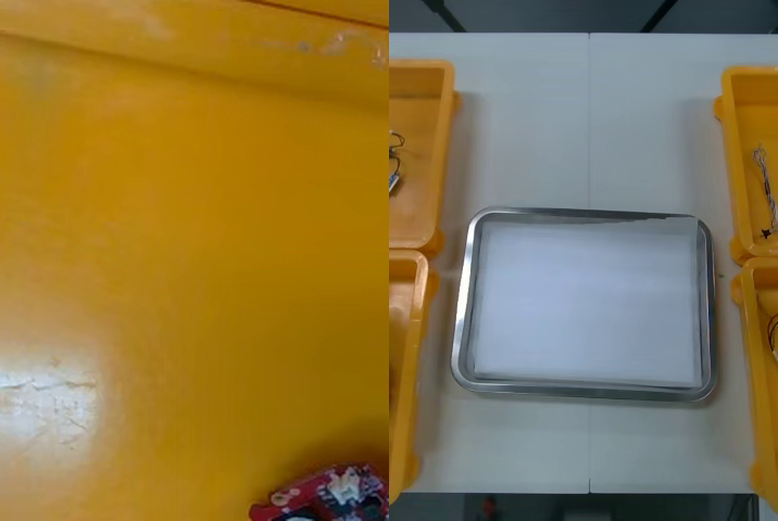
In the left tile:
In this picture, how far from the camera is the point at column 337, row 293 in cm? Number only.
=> 23.7
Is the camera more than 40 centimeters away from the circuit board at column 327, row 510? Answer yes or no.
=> No.
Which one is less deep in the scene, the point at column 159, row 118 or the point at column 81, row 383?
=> point at column 159, row 118
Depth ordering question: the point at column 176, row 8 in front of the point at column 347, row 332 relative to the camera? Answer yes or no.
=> Yes.
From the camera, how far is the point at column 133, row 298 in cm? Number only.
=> 23.9
